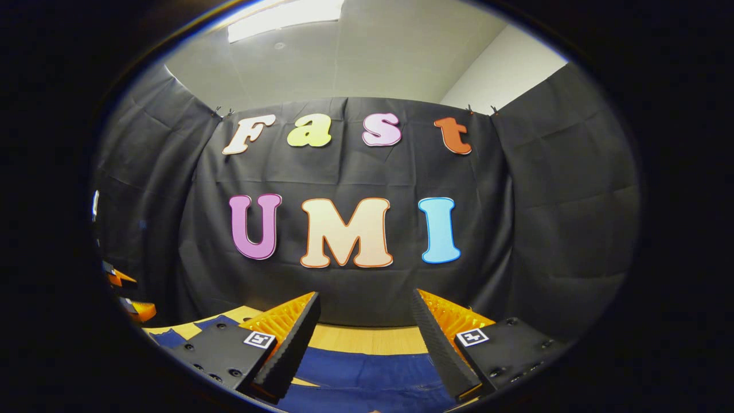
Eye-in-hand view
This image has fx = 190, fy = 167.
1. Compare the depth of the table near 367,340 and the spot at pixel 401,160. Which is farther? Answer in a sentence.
Measured from the camera, the farther of the table near 367,340 and the spot at pixel 401,160 is the spot at pixel 401,160.
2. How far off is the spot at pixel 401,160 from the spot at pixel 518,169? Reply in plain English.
Straight-line distance, the spot at pixel 518,169 to the spot at pixel 401,160: 63.1 centimeters.
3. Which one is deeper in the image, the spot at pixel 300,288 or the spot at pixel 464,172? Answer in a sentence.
Ranking the spot at pixel 464,172 and the spot at pixel 300,288 by depth, the farther comes out as the spot at pixel 464,172.
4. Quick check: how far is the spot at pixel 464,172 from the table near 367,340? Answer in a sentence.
The Euclidean distance from the spot at pixel 464,172 to the table near 367,340 measures 89.8 centimeters.
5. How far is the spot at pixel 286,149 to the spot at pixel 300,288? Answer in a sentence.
Between the spot at pixel 286,149 and the spot at pixel 300,288, the distance is 65.7 centimeters.
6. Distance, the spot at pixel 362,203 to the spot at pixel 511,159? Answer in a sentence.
The distance of the spot at pixel 362,203 from the spot at pixel 511,159 is about 83.3 centimeters.
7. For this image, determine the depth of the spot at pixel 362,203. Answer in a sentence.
The spot at pixel 362,203 has a depth from the camera of 69.0 centimeters.
